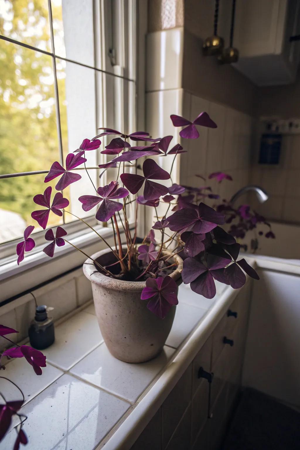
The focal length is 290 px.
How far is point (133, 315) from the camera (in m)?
0.590
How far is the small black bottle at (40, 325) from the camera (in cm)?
67.5
